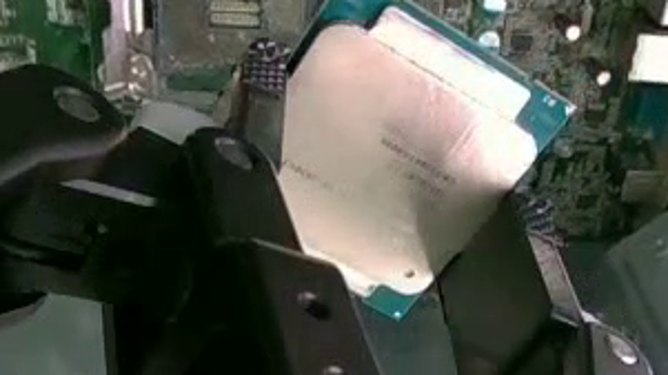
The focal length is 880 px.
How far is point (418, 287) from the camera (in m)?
0.159
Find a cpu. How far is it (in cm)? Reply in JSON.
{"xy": [407, 145], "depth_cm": 14.4}
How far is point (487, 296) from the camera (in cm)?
14.2
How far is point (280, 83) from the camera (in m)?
0.136
